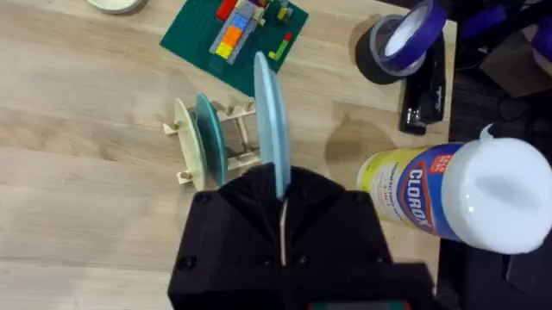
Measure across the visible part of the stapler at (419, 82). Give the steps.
Real size ≈ 6.8 cm
Opposite edges: (403, 82), (445, 84)
Size in the image = √((445 − 403)² + (84 − 82)²) = 42 px
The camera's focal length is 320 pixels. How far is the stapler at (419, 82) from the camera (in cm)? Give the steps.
Distance from the camera = focal length × real size / size in the image = 320 × 6.8 / 42 = 51.8 cm
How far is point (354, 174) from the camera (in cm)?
48.7
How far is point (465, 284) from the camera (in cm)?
101.2
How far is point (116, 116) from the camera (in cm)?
41.8
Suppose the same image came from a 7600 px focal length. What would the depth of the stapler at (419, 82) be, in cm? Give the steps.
Distance from the camera = focal length × real size / size in the image = 7600 × 6.8 / 42 = 1230.5 cm
